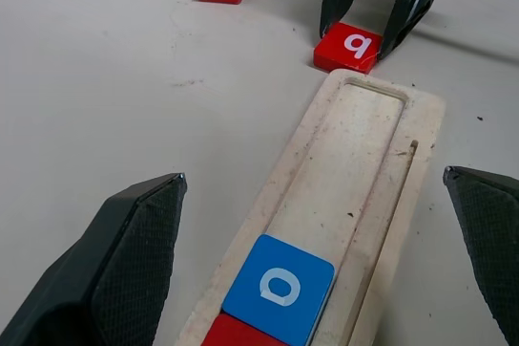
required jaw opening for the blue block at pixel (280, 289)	3.1 centimeters
